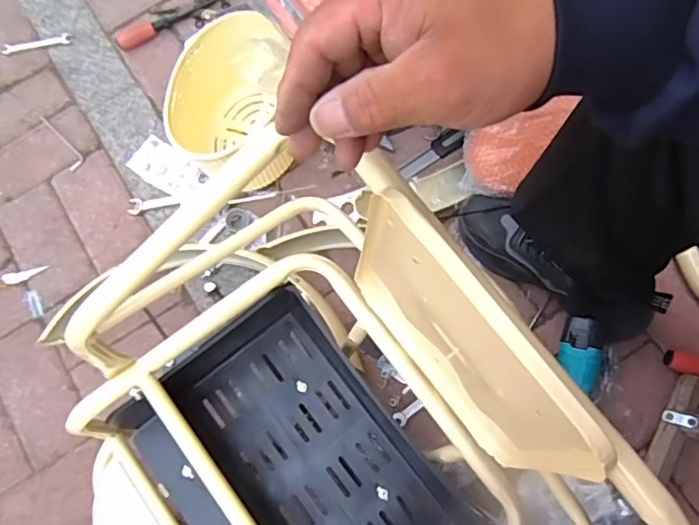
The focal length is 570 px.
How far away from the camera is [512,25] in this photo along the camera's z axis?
23.1 centimetres

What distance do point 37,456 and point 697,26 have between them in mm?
836

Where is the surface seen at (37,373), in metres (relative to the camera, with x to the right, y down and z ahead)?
(-0.431, 0.154, 0.784)

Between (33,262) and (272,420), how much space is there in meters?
0.459

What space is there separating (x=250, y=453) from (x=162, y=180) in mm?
457

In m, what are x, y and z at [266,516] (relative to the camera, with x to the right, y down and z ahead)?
(-0.089, 0.272, 0.600)

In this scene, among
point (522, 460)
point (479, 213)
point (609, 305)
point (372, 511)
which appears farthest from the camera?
point (479, 213)

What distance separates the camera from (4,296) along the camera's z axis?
2.676 feet

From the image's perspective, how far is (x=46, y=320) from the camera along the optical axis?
0.805 m

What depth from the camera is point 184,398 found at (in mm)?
636

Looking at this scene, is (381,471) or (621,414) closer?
(381,471)

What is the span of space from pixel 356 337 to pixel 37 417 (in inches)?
19.05

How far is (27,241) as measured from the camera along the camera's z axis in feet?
2.768

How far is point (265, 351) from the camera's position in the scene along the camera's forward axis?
0.648 metres

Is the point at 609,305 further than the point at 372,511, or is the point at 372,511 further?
the point at 609,305

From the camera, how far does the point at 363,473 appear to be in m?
0.612

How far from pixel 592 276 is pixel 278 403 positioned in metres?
0.388

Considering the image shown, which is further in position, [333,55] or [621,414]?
[621,414]

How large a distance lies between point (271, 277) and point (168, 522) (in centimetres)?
28.8

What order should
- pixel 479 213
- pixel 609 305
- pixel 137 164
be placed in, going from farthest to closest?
pixel 137 164, pixel 479 213, pixel 609 305

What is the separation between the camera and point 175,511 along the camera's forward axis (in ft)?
1.971

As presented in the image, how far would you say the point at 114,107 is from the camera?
922 mm

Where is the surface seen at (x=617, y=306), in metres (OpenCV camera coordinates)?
(0.325, 0.054, 0.685)
